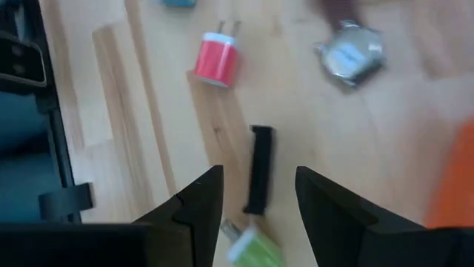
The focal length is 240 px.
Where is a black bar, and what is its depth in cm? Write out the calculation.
Location: (259, 167)
Edge pixels: (255, 214), (263, 126)
Size in pixels = √((263 − 255)² + (214 − 126)²) = 88 px
Real size ≈ 7.1 cm
Depth = focal length × real size / size in pixels = 240 × 7.1 / 88 = 19.4 cm
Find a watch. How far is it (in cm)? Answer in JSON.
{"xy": [348, 53], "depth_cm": 17.3}
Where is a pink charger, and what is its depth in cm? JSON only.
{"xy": [216, 59], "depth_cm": 17.9}
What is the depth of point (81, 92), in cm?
24.1
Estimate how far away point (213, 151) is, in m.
0.207
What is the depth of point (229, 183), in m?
0.203
